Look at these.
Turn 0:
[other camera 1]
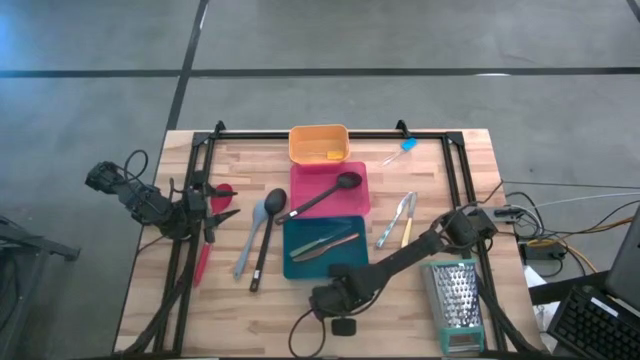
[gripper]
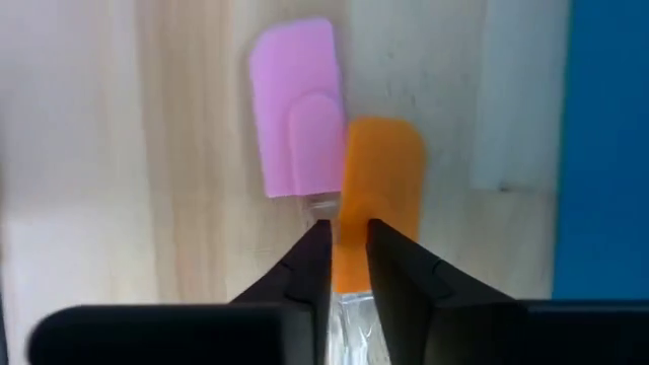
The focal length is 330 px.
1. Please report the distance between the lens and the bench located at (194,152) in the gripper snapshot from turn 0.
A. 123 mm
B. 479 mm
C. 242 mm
A
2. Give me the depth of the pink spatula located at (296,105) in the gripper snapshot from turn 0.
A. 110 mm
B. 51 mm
A
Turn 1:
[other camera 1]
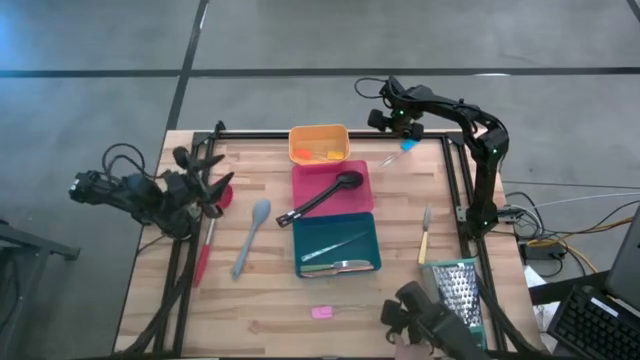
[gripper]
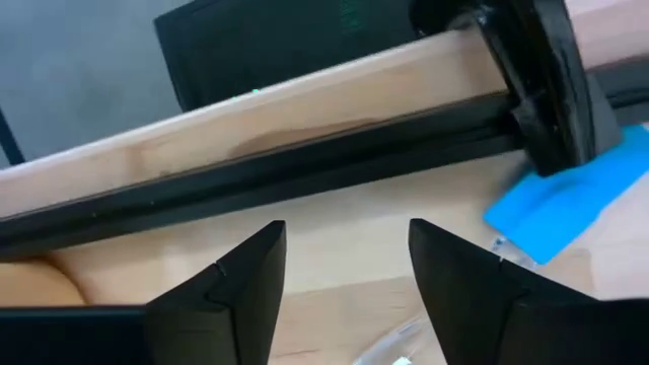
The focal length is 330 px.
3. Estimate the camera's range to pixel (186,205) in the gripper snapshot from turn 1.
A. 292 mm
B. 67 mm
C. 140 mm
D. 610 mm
C
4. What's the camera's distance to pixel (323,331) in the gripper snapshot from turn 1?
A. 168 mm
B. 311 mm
A
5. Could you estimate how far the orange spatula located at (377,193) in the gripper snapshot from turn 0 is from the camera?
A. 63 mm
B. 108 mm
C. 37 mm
B
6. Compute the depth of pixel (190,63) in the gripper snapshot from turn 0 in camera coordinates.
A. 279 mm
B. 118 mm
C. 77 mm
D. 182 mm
B
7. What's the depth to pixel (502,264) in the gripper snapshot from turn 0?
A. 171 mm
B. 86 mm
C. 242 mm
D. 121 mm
D
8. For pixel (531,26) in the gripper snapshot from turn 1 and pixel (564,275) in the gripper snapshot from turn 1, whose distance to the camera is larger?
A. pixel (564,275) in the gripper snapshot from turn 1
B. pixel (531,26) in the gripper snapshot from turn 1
A
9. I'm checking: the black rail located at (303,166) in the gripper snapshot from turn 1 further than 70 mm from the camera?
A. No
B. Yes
B
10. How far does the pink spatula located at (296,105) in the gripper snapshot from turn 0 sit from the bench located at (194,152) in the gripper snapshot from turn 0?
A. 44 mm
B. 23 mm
A
